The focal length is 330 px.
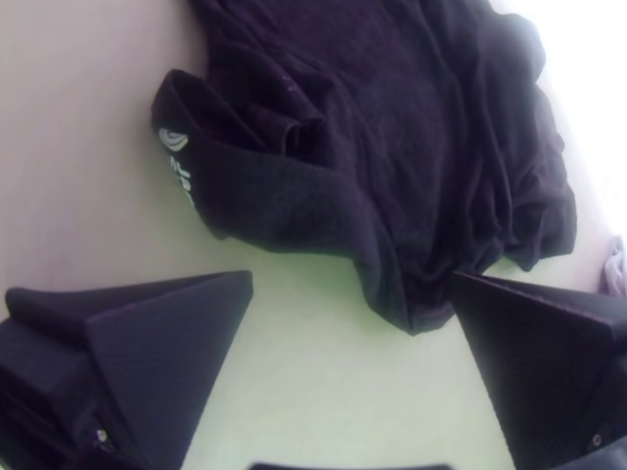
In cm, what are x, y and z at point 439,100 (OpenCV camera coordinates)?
(8.8, -9.5, 20.7)

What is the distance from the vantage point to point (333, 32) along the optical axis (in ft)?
0.607

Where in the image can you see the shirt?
(276, 196)

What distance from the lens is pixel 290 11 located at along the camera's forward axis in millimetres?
176

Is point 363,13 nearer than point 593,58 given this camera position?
Yes

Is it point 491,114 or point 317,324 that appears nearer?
point 317,324

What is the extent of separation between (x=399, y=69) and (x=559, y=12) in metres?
0.483

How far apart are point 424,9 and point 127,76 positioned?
23.6cm

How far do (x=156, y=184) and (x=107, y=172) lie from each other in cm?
2.7

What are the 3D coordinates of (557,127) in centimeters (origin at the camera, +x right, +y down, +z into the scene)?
(28.4, -12.0, 29.1)

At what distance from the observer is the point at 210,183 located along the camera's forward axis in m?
0.129

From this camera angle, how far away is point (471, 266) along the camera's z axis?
0.594ft

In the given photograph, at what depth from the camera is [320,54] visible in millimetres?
178

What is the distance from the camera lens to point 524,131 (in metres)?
0.200

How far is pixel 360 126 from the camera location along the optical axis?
17.5cm

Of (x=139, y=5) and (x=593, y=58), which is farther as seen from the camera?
(x=593, y=58)

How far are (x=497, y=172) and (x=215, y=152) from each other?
0.174 metres

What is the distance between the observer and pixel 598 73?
35.1 centimetres
